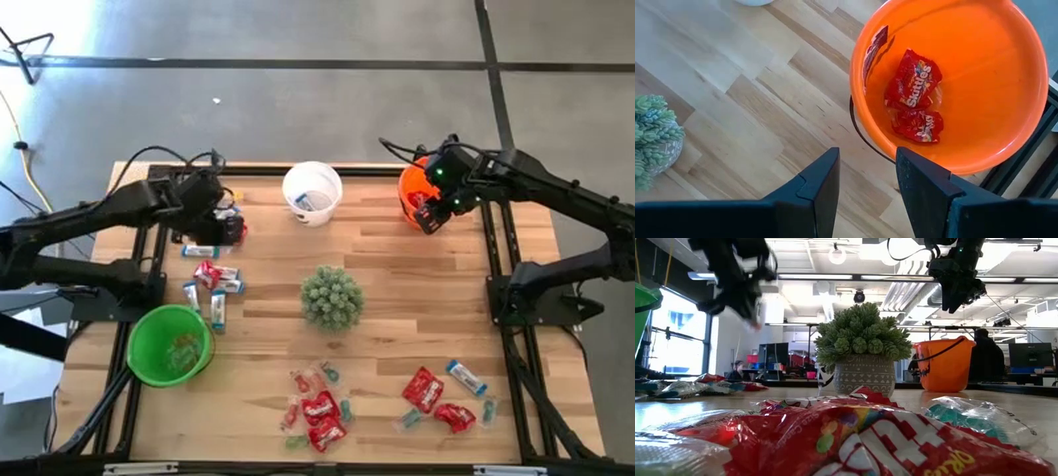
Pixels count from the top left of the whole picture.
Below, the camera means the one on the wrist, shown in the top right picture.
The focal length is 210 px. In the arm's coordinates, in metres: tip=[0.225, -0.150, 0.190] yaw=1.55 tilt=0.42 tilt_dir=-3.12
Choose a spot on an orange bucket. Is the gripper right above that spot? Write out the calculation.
Orange bucket: pixel (1005, 60)
Going straight down, the gripper lands at: (861, 140)
Offset right in the picture ≈ 0.137 m
Offset up in the picture ≈ 0.082 m
Picture right, in the arm's axes = (cos(yaw), sin(yaw)) = (cos(1.55), sin(1.55)) = (0.021, 1.000)
Picture up, in the arm's axes = (-sin(yaw), cos(yaw)) = (-1.000, 0.021)
Move = offset right × picture right + offset up × picture up = 0.137 × (0.021, 1.000) + 0.082 × (-1.000, 0.021) = (-0.079, 0.139) m
Goal = tip + move = (0.225, -0.150) + (-0.079, 0.139) = (0.146, -0.011) m
Length of the move = √((-0.079)² + 0.139²) = 0.160 m
Lined up (within 0.02 m)? 0.160 ≥ 0.02, so no
